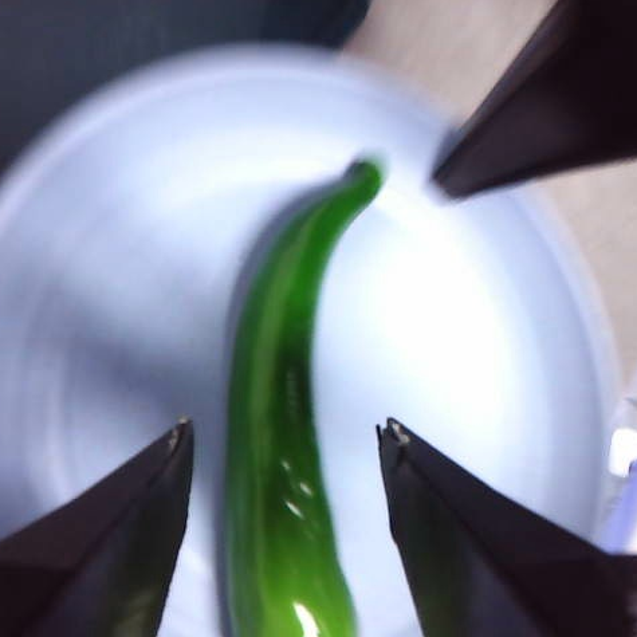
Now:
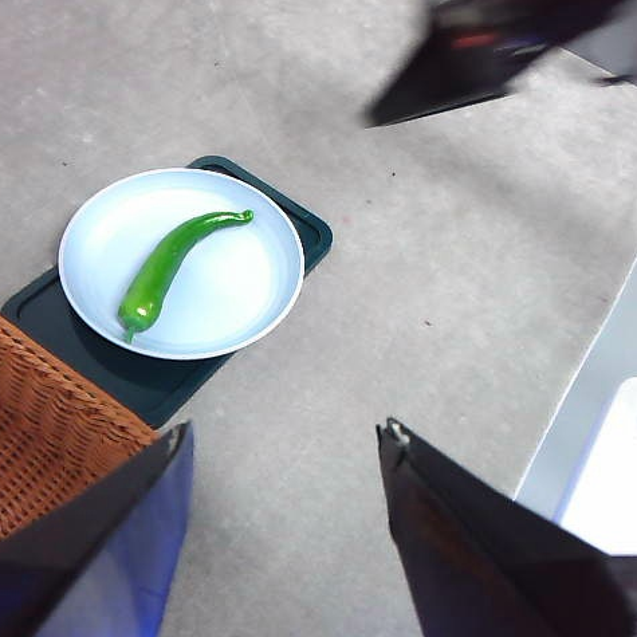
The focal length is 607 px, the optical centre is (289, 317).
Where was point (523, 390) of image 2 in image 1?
[633, 279]
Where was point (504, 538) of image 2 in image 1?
on the gripper
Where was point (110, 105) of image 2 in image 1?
out of view
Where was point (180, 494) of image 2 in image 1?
on the gripper
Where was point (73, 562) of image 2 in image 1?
on the gripper
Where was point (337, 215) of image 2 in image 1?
out of view
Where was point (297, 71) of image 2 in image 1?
out of view
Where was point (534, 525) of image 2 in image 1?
on the gripper
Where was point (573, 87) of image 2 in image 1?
out of view
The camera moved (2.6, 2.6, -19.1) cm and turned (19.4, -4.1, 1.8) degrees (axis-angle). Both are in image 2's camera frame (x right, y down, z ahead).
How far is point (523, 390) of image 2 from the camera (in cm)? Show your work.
Match in image 1: (633, 279)
Lens distortion: small
With the camera's turn undone = (633, 279) rotated by (-19.4, 4.1, -1.8) degrees = (709, 479)
Disparity in x = 709 - 523 = 186 px
Pixels from centre = 709 - 289 = 420 px
Depth = (focal length × move right - pixels from centre × move ahead) / disparity = (607 × 2.6 - 420 × (-19.1)) / 186 = (1578.2 - (-8022)) / 186 = 9600.2 / 186 = 51.6 cm
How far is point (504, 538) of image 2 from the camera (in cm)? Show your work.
Match in image 1: it moves with the camera, so can't triangulate
Estimated depth ≈ 8.2 cm
